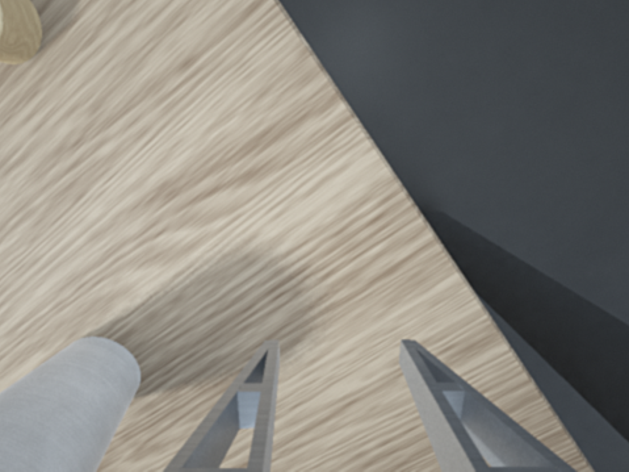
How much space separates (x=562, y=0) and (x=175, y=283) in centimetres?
97.7

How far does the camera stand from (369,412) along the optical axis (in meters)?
0.225

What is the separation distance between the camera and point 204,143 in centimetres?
17.2

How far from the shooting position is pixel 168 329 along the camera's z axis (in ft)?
0.671

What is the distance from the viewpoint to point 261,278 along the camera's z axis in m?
0.195

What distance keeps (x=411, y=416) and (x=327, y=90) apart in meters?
0.208

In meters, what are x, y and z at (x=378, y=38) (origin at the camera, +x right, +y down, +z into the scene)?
(0.141, -0.440, 0.757)

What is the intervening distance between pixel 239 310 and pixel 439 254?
0.121m

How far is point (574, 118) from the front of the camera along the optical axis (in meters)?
0.815

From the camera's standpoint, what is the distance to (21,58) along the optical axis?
0.154 meters

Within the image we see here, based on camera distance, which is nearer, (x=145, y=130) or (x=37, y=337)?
(x=145, y=130)

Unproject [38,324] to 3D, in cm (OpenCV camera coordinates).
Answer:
(-17.3, 5.5, 20.3)

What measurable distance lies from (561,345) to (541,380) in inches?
32.36

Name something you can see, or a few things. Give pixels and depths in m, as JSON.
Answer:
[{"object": "cup", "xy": [42, 417], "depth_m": 0.144}]

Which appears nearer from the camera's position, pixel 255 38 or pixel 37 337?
pixel 255 38

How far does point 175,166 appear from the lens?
17.5 cm

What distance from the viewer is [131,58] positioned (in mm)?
160
